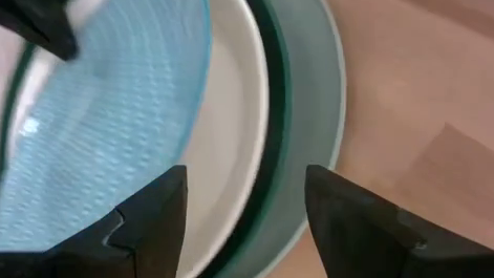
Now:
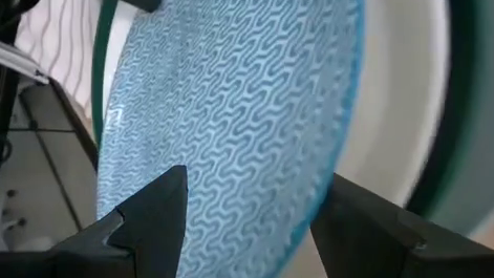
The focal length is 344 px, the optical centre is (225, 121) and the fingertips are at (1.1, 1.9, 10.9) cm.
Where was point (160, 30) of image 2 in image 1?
[77, 78]
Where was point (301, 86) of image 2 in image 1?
[181, 124]
